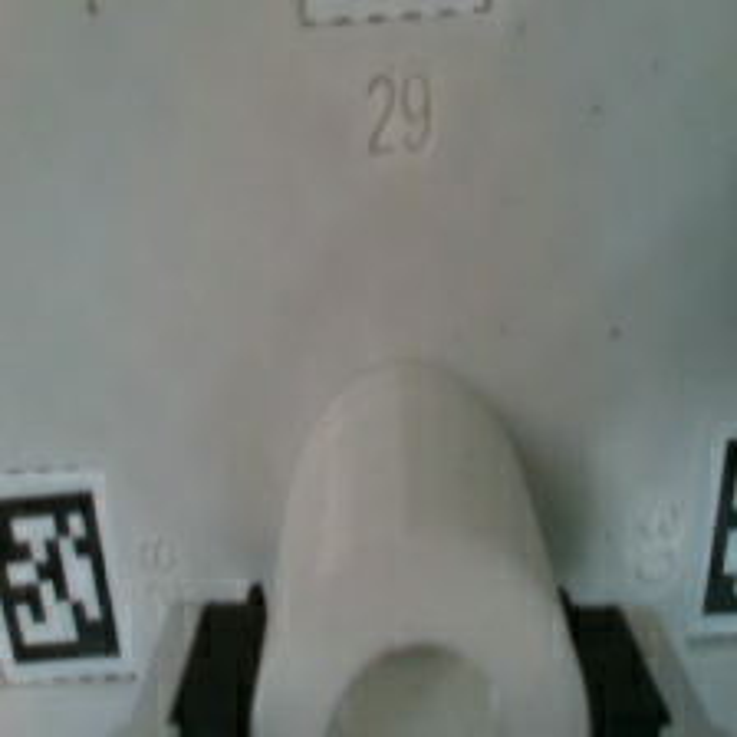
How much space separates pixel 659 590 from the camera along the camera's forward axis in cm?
9.0

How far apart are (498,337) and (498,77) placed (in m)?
0.02

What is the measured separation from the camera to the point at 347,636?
6.2cm

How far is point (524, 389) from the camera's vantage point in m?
0.08

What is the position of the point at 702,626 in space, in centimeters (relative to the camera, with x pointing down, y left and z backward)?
(2.6, -5.8, -9.2)

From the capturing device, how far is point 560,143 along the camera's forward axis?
0.237 ft

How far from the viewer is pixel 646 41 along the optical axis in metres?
0.07

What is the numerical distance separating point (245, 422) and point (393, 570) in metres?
0.03

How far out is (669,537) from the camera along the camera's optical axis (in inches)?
3.44

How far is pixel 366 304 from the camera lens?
0.254ft

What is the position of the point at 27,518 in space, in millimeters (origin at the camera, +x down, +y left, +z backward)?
(15, 59, -88)

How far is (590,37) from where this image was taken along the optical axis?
0.07m

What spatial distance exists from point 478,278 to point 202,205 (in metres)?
0.04

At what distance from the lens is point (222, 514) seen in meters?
0.09

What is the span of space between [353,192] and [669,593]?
67mm

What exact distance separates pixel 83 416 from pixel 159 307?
0.02 meters

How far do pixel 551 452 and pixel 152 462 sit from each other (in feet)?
0.21

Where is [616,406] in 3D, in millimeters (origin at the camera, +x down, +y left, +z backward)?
(4, -38, -82)
